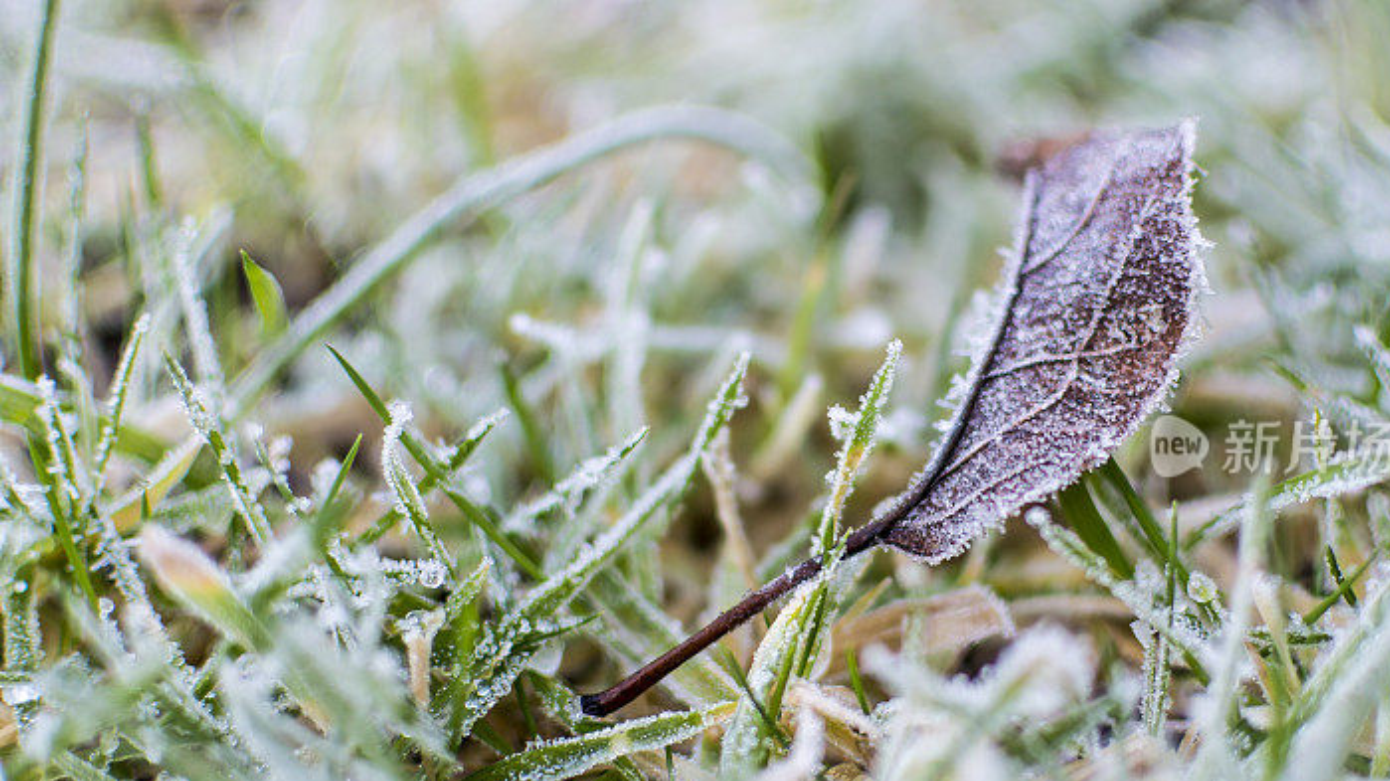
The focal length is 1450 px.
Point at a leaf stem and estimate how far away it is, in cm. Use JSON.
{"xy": [728, 623], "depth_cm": 12.5}
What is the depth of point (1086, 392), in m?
0.130
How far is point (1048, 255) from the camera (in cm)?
14.0
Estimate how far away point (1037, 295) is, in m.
0.138
